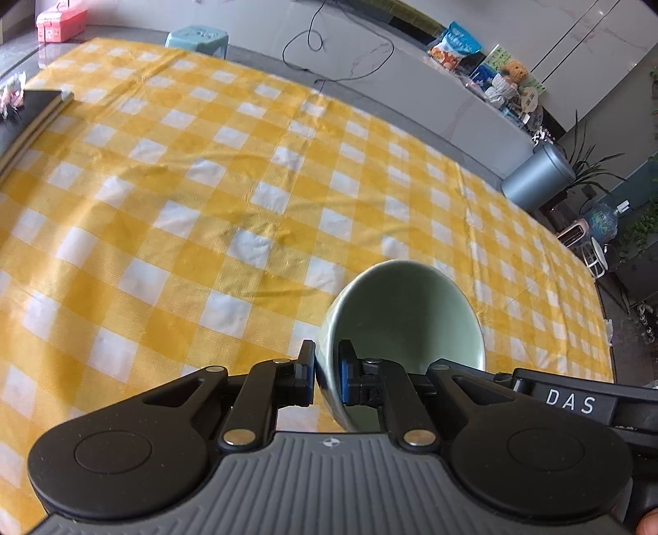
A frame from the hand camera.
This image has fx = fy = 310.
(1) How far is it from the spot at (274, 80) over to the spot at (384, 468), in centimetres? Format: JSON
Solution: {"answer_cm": 43.1}
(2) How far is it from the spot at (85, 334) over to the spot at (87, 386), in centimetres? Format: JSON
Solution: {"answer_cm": 3.4}
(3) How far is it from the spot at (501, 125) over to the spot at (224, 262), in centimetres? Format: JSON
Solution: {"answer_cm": 157.9}
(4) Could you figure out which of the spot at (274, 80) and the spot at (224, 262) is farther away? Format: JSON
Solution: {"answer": "spot at (274, 80)"}
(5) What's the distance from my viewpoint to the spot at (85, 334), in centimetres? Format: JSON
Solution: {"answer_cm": 14.8}
